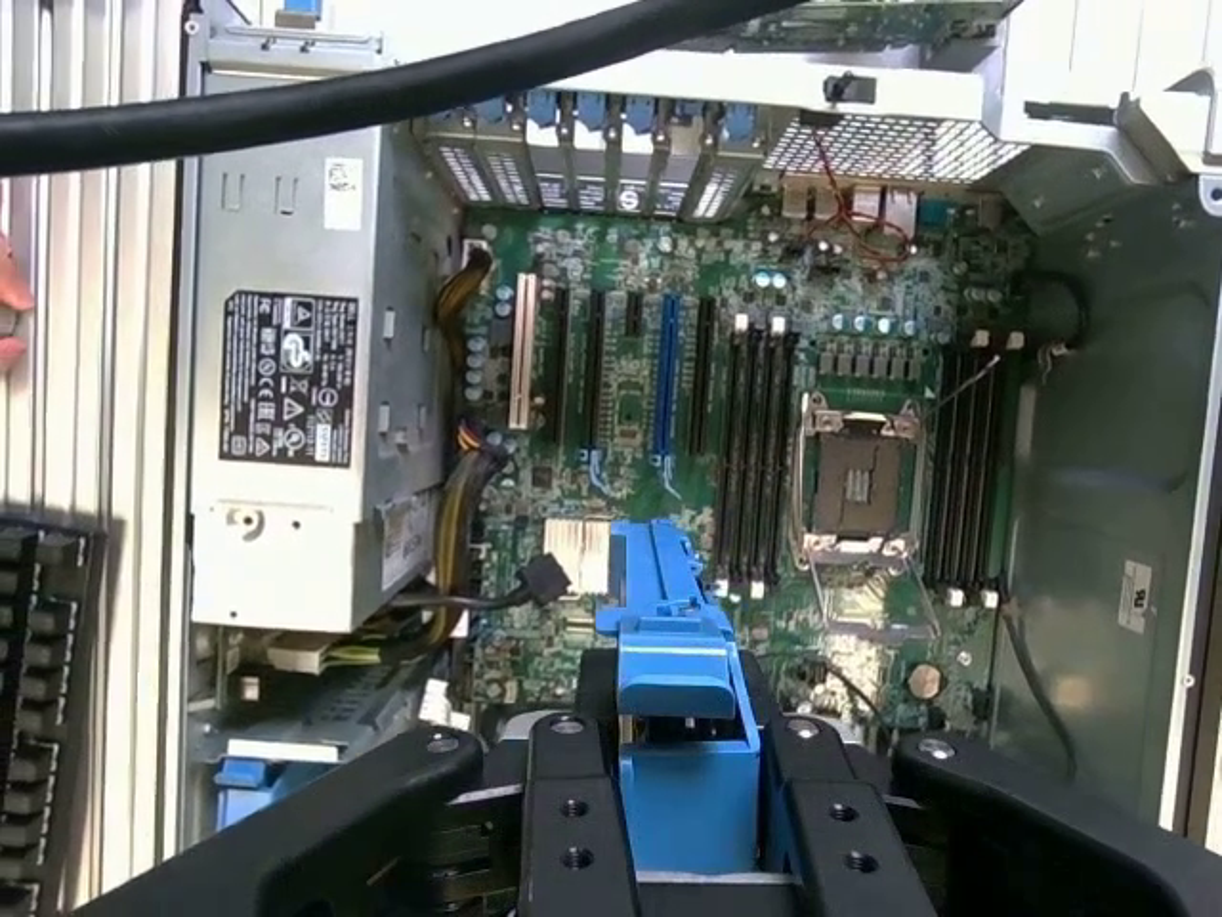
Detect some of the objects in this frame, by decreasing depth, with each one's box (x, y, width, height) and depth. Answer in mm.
black RAM slot: [960, 371, 39, 215]; 443 mm
black RAM slot: [764, 332, 38, 254]; 437 mm
green motherboard: [464, 199, 565, 531]; 436 mm
black RAM slot: [731, 329, 40, 252]; 436 mm
black RAM slot: [714, 331, 36, 248]; 432 mm
black RAM slot: [548, 288, 23, 159]; 425 mm
black RAM slot: [624, 292, 19, 46]; 425 mm
black RAM slot: [687, 298, 29, 157]; 425 mm
black RAM slot: [582, 290, 23, 161]; 424 mm
black cable connector: [517, 554, 54, 52]; 384 mm

